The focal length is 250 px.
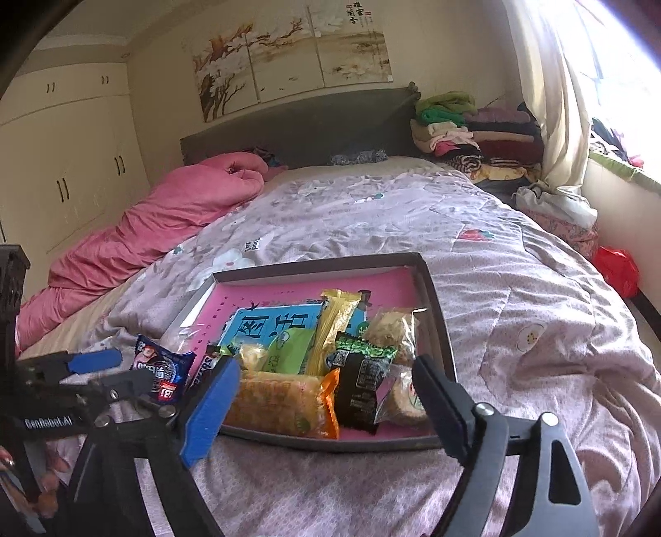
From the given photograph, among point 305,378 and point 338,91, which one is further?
point 338,91

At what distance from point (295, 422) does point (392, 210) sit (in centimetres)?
53.9

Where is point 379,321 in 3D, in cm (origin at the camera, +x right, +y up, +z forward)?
(4.5, -2.8, 21.5)

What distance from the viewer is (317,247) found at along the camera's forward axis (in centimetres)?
45.3

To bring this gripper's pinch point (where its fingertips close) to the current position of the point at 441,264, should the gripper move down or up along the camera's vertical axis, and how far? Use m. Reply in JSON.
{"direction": "up", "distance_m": 0.070}

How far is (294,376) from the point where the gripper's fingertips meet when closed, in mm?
63

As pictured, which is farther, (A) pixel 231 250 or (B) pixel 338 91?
(B) pixel 338 91

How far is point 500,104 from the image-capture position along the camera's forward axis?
127.2 centimetres

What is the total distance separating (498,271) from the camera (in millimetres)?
265

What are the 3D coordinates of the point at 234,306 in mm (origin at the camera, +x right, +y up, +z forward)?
(-127, -24, 331)

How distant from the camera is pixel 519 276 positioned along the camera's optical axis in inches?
9.68

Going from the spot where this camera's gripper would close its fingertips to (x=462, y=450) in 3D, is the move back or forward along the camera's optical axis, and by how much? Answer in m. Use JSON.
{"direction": "back", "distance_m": 0.072}

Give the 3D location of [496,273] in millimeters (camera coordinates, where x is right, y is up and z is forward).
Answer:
(209, 19, 263)

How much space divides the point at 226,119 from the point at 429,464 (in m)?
2.661

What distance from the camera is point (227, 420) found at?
172 mm

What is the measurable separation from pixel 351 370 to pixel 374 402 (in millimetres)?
29

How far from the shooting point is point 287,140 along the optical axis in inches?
71.21

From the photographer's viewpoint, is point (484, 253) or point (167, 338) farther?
point (484, 253)

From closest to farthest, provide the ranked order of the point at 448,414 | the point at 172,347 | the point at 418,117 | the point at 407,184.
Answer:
the point at 448,414 < the point at 172,347 < the point at 407,184 < the point at 418,117

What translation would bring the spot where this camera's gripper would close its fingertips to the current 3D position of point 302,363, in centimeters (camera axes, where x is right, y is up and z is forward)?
(-2.2, -2.4, 7.1)

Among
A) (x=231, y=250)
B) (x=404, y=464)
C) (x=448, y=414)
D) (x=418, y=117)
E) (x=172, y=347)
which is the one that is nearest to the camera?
(x=448, y=414)

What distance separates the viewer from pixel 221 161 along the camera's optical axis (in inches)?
40.47

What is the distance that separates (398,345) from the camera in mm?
193

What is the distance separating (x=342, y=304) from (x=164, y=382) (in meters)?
0.187

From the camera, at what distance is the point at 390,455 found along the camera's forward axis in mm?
139

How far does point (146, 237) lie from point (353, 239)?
2.028 feet

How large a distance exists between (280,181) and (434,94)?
60.10 inches
